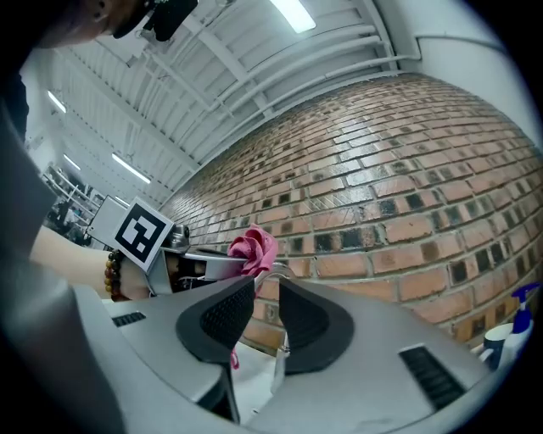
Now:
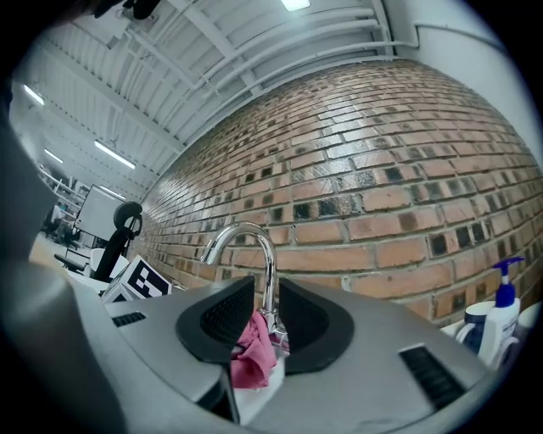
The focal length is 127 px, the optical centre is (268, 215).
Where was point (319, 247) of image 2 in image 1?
[342, 280]
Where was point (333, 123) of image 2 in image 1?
[350, 147]
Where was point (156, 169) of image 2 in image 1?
[171, 186]
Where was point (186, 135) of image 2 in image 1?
[201, 154]
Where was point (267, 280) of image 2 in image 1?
hidden
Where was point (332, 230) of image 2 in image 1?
[355, 264]
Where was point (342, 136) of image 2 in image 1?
[360, 161]
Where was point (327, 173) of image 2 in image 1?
[348, 201]
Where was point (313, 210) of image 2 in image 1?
[335, 241]
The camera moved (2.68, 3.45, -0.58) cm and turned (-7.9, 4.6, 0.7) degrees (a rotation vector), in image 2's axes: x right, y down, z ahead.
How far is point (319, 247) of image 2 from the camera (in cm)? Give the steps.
Match in image 1: (342, 280)
Lens distortion: too large to triangulate
Estimated depth ≈ 27.5 cm
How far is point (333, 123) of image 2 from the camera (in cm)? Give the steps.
Match in image 1: (350, 147)
Lens distortion: too large to triangulate
Estimated depth ≈ 39.7 cm
